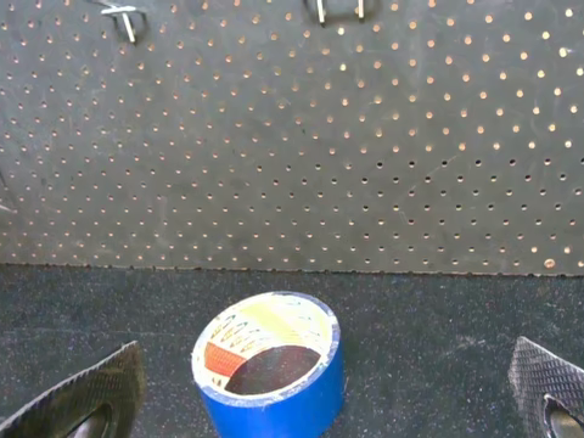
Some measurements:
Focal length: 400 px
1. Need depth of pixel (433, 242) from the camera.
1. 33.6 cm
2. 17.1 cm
1
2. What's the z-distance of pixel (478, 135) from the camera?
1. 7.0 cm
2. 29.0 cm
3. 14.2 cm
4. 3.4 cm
2
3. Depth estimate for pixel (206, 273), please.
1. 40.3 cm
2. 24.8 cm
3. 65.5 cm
1
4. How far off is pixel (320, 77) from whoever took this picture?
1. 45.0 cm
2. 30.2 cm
2
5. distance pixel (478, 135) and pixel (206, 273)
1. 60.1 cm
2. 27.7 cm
2
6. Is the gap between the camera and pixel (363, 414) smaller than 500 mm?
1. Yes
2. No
1
